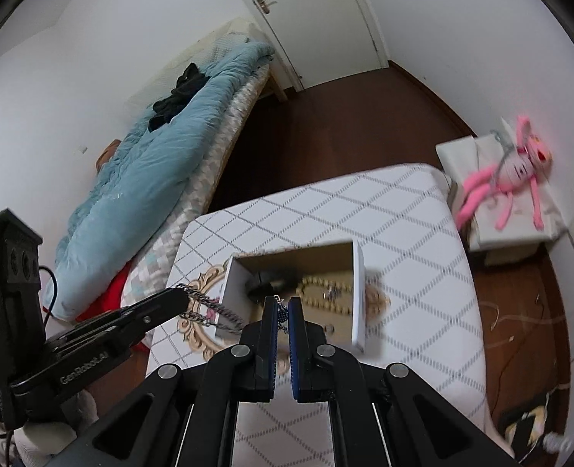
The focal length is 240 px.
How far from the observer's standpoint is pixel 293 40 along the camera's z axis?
1518 millimetres

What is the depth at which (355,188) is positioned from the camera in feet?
1.314

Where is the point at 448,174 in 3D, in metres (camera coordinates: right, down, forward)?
(0.528, -0.197, 0.623)

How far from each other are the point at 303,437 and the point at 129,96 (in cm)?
283.7

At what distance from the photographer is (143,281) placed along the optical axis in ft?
1.609

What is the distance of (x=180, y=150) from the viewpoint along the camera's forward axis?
2.087 feet

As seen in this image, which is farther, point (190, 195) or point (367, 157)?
point (367, 157)

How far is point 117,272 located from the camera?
48.6 cm

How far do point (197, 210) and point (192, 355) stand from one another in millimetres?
426

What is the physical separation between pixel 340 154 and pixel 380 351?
1093mm

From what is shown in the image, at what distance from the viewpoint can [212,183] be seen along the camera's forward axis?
0.738 meters

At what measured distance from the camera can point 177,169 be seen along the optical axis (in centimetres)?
60.8

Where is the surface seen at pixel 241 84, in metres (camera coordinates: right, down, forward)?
(-0.254, -0.849, 1.138)

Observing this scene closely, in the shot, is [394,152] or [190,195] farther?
[394,152]

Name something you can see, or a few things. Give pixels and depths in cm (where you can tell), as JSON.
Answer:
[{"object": "wooden bead bracelet", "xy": [324, 290]}, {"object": "blue quilt", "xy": [150, 175], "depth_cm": 56.3}]

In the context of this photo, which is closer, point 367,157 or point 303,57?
point 367,157

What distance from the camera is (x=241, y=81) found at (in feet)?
3.742

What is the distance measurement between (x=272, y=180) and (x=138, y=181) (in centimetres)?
80.8
